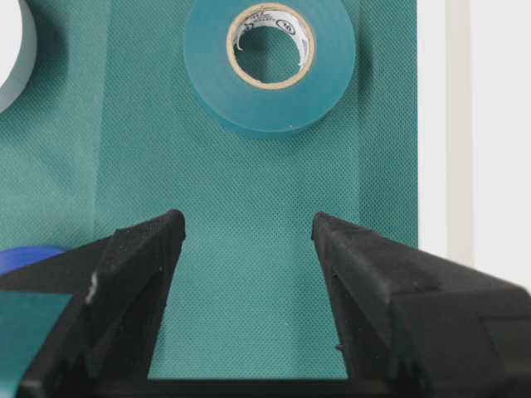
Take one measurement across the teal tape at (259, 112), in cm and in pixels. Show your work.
True size ≈ 6.9 cm
Edges: (187, 69), (353, 69)
Size in pixels = 353 − 187 = 166 px
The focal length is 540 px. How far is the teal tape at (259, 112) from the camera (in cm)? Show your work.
Depth = focal length × true size ÷ size in pixels = 540 × 6.9 ÷ 166 = 22.4 cm
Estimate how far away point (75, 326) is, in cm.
7.9
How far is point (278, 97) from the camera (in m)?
0.222
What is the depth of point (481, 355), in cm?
7.9
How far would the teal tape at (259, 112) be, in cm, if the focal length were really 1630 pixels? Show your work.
Depth = focal length × true size ÷ size in pixels = 1630 × 6.9 ÷ 166 = 67.8 cm
